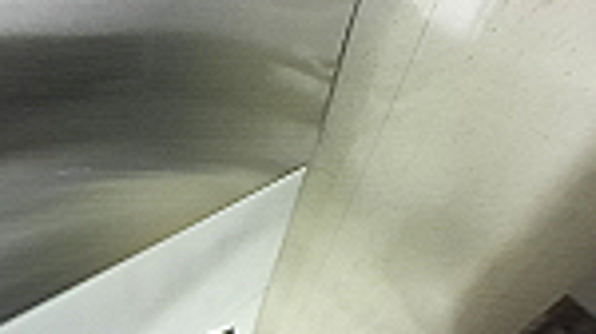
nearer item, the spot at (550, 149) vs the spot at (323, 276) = spot at (550, 149)
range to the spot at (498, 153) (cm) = 66.5
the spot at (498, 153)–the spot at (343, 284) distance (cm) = 56.8
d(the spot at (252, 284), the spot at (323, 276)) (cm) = 21.9
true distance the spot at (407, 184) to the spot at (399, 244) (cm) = 15.9
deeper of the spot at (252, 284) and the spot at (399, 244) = spot at (252, 284)
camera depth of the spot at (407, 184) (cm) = 79.4
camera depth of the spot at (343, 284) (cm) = 103.3
